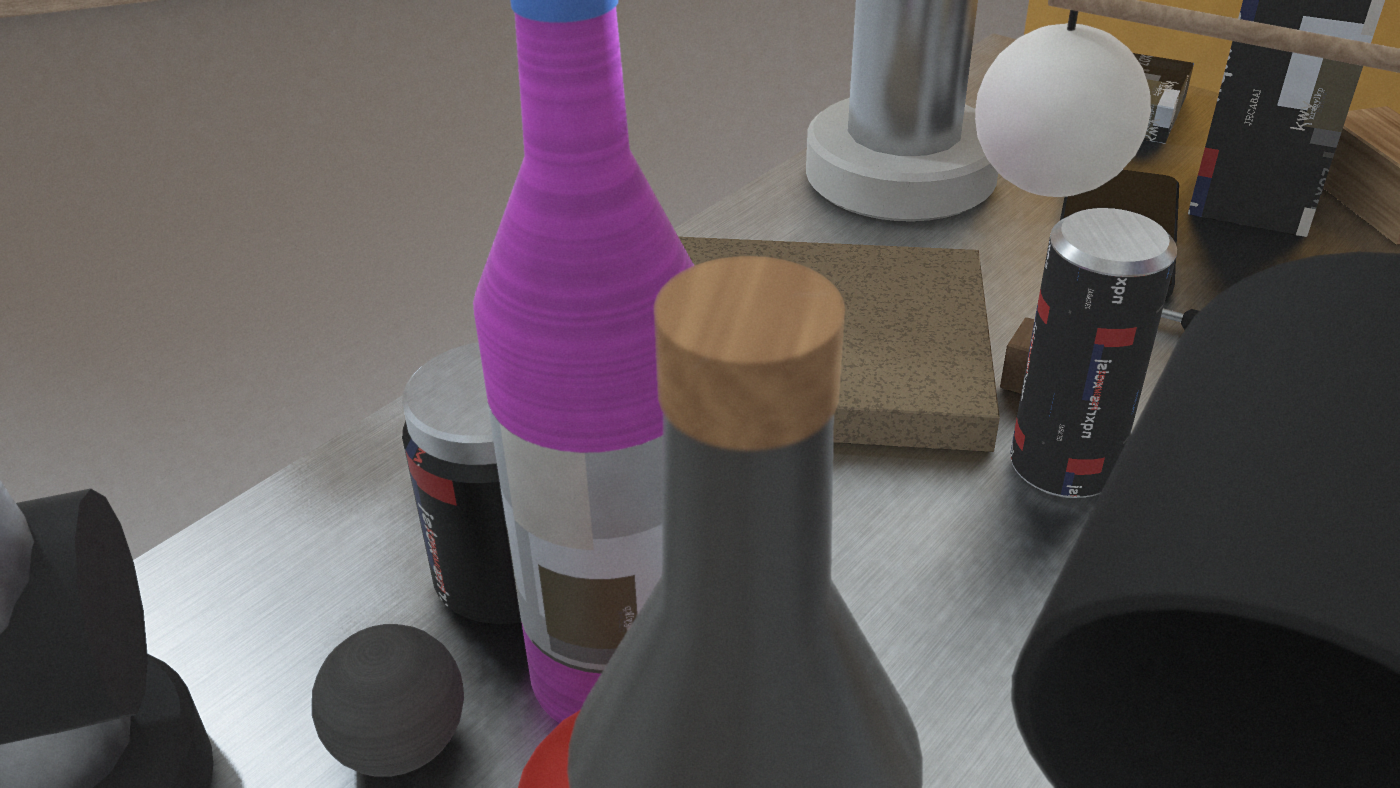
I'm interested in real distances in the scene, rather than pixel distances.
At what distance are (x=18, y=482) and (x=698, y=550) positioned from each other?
1.597 meters

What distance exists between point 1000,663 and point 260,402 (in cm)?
136.9

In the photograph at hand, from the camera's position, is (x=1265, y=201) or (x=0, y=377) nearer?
(x=1265, y=201)

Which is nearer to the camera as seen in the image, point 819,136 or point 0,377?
point 819,136

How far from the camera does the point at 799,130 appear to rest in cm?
230.2

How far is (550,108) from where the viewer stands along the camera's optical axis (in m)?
0.352

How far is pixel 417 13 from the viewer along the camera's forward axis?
279.7 centimetres

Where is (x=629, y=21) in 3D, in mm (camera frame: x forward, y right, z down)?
(2740, -156, -825)

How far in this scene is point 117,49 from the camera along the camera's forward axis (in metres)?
2.659

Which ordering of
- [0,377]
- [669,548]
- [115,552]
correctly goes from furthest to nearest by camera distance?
[0,377] → [115,552] → [669,548]

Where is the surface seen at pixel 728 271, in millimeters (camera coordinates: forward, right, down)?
(203, 5, -20)

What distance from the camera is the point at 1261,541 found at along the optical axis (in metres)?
0.175

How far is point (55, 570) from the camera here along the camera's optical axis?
0.385 metres

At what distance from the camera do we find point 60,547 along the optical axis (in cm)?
38.9

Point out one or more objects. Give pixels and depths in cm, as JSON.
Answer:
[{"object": "ball", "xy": [1062, 110], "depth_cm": 39.0}]

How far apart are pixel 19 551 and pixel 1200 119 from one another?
83.3 centimetres

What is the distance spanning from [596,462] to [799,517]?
0.663 feet

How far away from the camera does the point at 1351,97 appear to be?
28.61 inches
